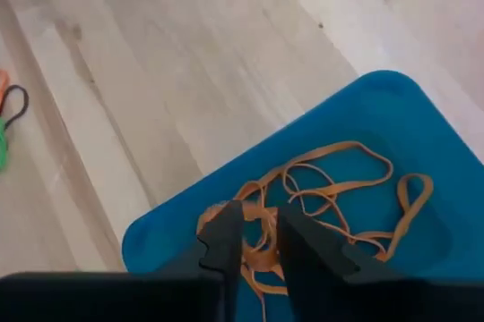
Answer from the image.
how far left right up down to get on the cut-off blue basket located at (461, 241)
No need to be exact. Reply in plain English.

The offset is 13cm to the right and 5cm down.

